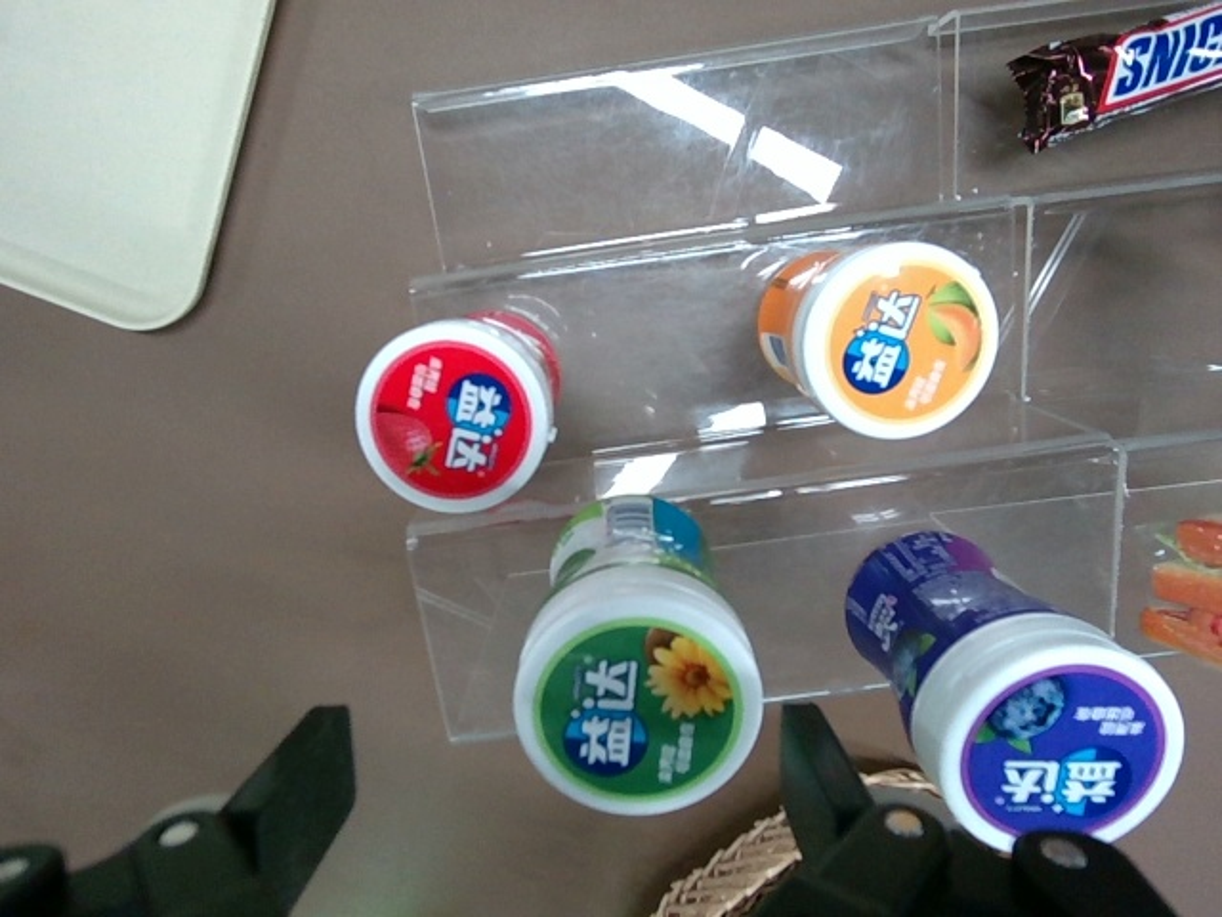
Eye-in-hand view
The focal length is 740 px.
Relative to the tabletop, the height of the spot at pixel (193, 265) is zero centimetres.
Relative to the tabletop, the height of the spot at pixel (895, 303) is seventeen centimetres.
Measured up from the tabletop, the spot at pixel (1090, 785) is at twenty-three centimetres.
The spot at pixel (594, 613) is twenty-three centimetres above the tabletop.
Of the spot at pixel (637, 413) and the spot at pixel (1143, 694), the spot at pixel (1143, 694) is higher.
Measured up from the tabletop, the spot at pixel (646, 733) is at twenty-three centimetres.
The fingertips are twenty-three centimetres off the tabletop.
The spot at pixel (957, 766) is twenty-three centimetres above the tabletop.
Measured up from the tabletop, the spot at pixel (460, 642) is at fourteen centimetres.
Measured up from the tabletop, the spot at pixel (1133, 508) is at fourteen centimetres.
